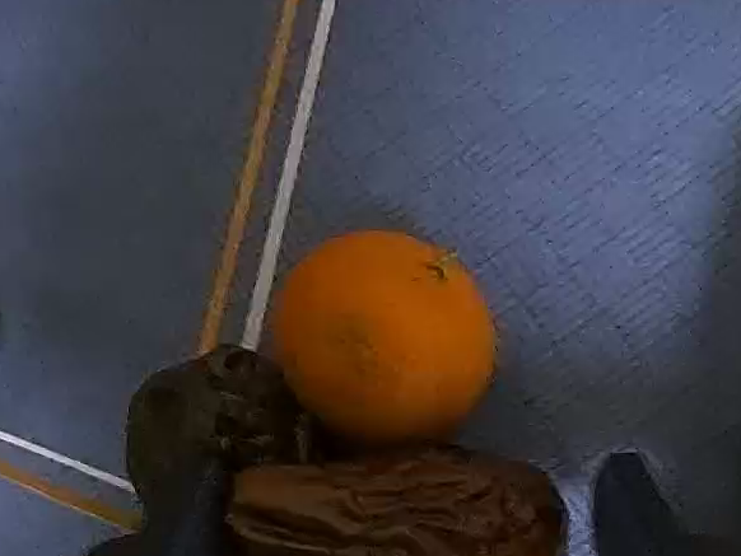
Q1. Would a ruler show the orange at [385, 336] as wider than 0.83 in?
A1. yep

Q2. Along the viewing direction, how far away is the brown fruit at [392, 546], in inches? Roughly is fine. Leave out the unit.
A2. 4

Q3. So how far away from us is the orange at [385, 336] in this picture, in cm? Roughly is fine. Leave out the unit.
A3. 12

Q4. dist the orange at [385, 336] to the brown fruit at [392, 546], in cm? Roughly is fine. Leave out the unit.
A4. 3

